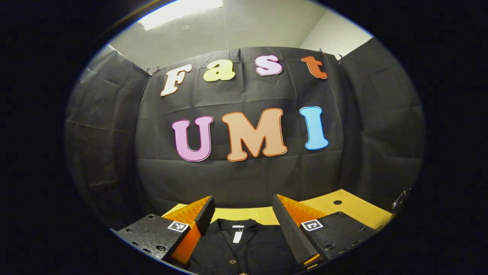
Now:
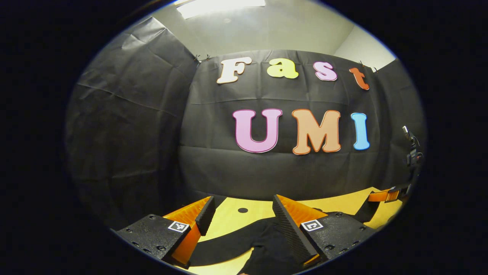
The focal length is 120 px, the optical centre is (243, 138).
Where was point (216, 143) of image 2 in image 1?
[161, 155]
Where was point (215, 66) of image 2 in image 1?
[162, 78]
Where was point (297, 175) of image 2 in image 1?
[237, 182]
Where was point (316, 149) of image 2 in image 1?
[255, 154]
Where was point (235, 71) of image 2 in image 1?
[176, 82]
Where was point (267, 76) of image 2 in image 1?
[203, 81]
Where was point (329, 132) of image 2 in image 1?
[269, 134]
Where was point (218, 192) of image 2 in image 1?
[174, 199]
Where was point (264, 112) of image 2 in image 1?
[196, 121]
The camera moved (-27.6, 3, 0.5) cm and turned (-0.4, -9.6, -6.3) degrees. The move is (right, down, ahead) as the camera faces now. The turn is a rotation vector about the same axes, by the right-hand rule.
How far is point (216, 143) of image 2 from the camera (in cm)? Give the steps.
In image 1: (161, 155)
Lens distortion: too large to triangulate
Depth ≈ 77.2 cm
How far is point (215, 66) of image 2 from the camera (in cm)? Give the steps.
In image 1: (162, 78)
Lens distortion: too large to triangulate
Depth ≈ 86.7 cm
